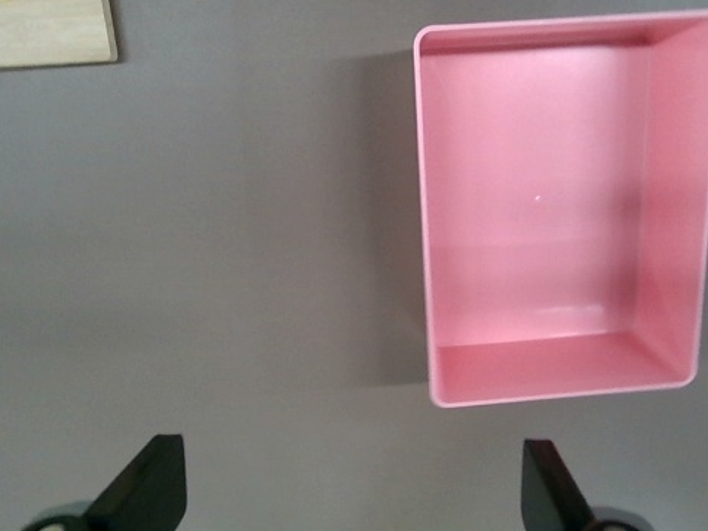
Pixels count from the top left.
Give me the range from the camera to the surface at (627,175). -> Approximately 54.3 cm.
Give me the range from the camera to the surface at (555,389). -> Approximately 51.1 cm.
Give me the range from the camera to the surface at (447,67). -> Approximately 51.8 cm.
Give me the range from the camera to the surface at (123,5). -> Approximately 50.9 cm.
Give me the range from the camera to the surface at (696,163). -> Approximately 45.8 cm.
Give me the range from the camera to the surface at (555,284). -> Approximately 57.9 cm.
